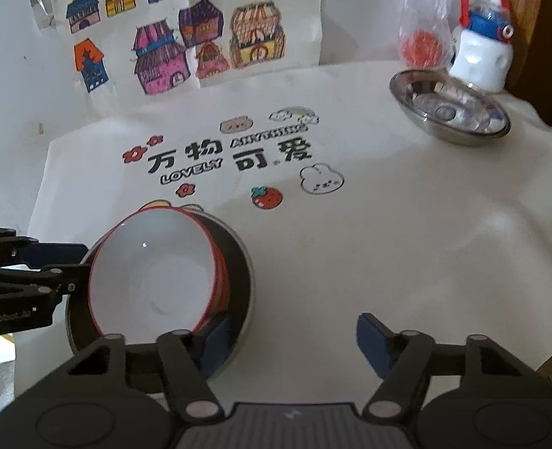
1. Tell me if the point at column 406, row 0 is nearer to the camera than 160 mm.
no
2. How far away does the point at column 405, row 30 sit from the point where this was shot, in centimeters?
The point at column 405, row 30 sits about 40.0 cm away.
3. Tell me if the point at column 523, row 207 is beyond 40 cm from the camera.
no
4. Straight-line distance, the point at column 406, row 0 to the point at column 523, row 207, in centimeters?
34.2 cm
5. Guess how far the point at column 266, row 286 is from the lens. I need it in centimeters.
About 22.5 cm from the camera.
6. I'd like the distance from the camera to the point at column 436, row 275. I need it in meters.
0.217 m, roughly.
